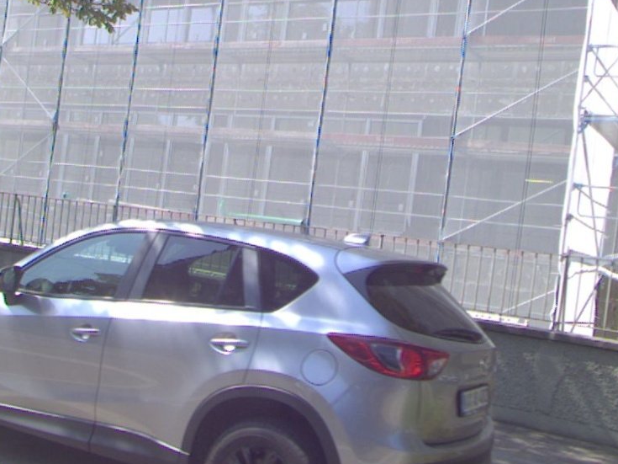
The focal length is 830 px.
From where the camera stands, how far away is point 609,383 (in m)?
7.99

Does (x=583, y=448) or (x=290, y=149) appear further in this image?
(x=290, y=149)

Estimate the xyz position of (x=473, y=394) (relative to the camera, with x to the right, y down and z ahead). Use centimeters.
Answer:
(88, 84, 449)

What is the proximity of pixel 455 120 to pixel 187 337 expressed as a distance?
42.9ft

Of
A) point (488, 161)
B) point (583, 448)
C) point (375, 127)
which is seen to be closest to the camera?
point (583, 448)

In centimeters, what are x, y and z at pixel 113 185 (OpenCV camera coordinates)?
(-505, -114, 2117)

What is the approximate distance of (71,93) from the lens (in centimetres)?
2435

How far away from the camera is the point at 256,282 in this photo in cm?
448

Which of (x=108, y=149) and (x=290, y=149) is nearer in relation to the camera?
(x=290, y=149)

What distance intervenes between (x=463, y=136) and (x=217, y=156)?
236 inches

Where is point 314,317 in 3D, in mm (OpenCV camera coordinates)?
(19, 429, 4281)

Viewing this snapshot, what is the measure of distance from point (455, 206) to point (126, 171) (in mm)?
8742

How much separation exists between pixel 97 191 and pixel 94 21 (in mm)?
13698

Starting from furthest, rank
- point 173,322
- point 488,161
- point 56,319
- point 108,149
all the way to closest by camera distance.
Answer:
point 108,149, point 488,161, point 56,319, point 173,322

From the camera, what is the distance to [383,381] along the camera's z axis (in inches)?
160

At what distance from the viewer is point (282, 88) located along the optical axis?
68.3 ft

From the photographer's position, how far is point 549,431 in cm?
823

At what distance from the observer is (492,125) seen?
16.4 m

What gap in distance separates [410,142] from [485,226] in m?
2.39

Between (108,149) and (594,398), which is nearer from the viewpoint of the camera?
(594,398)

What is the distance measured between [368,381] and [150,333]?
1.29 metres

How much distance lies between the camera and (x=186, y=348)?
4468mm

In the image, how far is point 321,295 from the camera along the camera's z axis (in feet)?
14.3
